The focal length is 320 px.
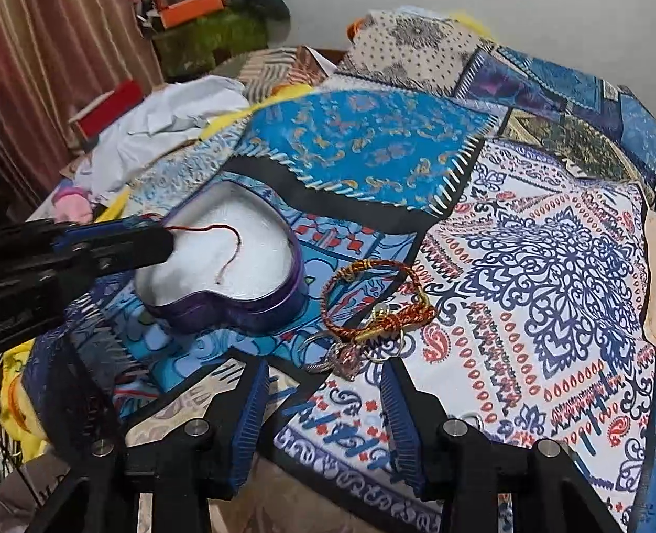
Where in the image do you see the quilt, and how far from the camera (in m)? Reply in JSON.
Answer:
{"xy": [568, 256], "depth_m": 0.145}

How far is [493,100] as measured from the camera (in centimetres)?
47.2

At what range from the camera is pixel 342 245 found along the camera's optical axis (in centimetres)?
21.3

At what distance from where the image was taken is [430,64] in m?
0.458

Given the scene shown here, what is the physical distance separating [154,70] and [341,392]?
6.239 ft

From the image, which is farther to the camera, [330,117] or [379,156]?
[330,117]

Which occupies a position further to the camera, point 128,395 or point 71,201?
point 71,201

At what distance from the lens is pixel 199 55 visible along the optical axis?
121.0 centimetres

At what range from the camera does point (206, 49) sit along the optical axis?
117.1 centimetres

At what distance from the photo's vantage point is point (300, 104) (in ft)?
1.010

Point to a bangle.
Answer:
[374,303]

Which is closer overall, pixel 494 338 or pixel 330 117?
pixel 494 338

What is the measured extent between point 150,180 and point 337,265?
26.1cm

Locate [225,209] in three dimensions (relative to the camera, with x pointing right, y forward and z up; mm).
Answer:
(-70, 212, 39)

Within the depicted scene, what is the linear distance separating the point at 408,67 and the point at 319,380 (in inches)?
21.11

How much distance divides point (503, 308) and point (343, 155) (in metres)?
0.205

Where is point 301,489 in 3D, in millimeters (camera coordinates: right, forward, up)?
(-9, 94, -78)

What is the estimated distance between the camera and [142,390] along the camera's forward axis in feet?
0.469

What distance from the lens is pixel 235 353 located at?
172 mm
